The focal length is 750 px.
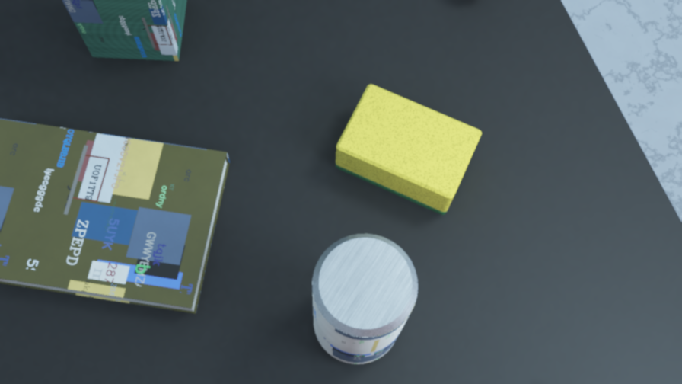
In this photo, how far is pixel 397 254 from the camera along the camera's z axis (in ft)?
1.537

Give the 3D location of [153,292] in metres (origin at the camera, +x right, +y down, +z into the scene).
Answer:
(-0.141, 0.076, 0.559)

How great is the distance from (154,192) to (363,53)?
0.220 m

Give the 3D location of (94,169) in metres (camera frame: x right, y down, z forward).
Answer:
(-0.196, -0.018, 0.593)

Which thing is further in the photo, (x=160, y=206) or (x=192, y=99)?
(x=192, y=99)

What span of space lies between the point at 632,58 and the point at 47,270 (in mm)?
1544

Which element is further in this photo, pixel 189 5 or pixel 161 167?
pixel 189 5

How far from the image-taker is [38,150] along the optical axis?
598 millimetres

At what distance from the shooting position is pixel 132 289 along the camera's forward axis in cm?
55.9

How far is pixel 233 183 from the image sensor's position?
24.16 inches

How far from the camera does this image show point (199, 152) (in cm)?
60.1

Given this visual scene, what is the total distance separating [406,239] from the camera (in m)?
0.600

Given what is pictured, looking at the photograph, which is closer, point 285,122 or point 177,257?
point 177,257

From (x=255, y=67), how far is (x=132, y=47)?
4.12 inches

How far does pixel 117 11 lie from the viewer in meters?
0.585

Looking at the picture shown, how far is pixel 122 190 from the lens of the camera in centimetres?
58.7

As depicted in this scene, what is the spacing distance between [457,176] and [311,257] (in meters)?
0.131

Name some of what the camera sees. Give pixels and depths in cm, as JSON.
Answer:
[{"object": "can", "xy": [362, 297], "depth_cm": 45.8}, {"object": "sponge", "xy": [406, 148], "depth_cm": 58.4}]
